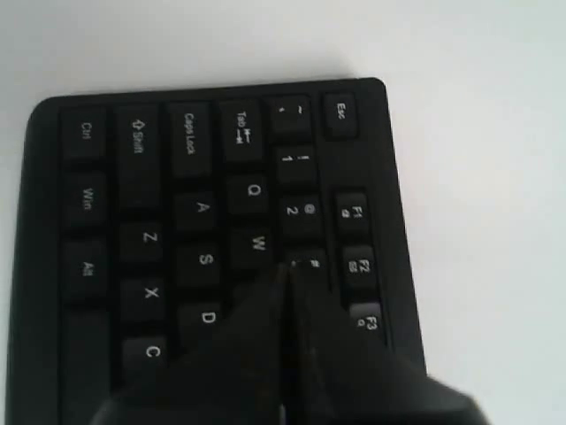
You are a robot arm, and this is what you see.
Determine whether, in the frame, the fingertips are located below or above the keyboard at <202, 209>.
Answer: below
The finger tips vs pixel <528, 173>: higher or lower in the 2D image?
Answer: lower
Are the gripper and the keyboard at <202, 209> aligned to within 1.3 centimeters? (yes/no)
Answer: no
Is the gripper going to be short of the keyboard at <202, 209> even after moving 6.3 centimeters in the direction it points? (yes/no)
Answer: no
